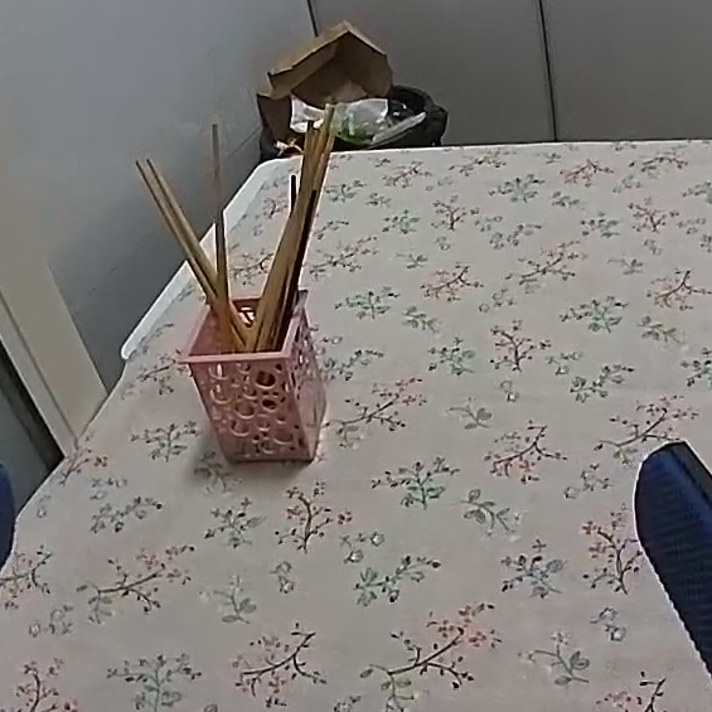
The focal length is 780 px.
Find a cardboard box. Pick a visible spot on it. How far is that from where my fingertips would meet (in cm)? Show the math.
Where the fingertips would meet: at (332, 460), depth ≈ 12.9 cm
Cardboard box: at (337, 67), depth ≈ 120.7 cm
Forward = object depth − fingertip depth = 120.7 − 12.9 = 107.8 cm
Right of the fingertips ≈ 1.6 cm
Down from the fingertips ≈ -31.8 cm
Total distance = √(forward² + right² + down²) = √(107.8² + 1.6² + (-31.8)²) = 112.4 cm
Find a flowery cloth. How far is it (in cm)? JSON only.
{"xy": [392, 692], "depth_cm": 37.2}
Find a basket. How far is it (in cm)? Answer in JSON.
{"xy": [266, 402], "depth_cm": 52.6}
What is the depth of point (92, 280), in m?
0.847
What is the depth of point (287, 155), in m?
1.078
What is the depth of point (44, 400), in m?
0.594
